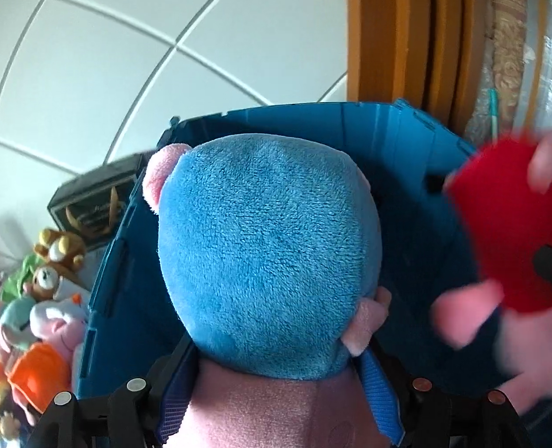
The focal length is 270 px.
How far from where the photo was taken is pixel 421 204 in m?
0.391

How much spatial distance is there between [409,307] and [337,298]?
0.426 metres

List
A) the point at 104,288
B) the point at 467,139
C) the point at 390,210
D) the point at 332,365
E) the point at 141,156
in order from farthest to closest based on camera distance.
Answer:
the point at 467,139, the point at 141,156, the point at 390,210, the point at 104,288, the point at 332,365

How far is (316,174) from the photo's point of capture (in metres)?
0.093

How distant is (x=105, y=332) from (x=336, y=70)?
80.1 centimetres

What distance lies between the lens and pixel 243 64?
24.07 inches

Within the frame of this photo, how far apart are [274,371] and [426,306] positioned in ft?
1.278

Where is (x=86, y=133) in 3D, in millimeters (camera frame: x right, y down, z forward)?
(-489, -253, 560)

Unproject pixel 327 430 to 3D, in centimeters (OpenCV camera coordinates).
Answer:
(1.8, 7.2, 7.5)

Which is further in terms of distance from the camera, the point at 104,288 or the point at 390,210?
the point at 390,210

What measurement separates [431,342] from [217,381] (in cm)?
40.4

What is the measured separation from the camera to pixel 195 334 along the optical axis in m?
0.093

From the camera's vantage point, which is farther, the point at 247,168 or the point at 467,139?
the point at 467,139

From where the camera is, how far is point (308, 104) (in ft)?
1.401

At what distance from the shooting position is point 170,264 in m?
0.094

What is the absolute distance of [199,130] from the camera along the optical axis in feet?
1.392

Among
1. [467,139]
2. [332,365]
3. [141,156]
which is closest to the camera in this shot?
[332,365]

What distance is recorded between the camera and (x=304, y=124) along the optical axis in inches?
17.52

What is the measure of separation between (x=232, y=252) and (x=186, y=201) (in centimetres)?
2.5

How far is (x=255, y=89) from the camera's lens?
0.663 meters

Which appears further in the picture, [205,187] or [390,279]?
[390,279]

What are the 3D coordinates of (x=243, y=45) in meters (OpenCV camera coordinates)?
(-0.081, -0.452, 0.577)

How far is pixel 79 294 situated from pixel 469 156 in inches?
24.38
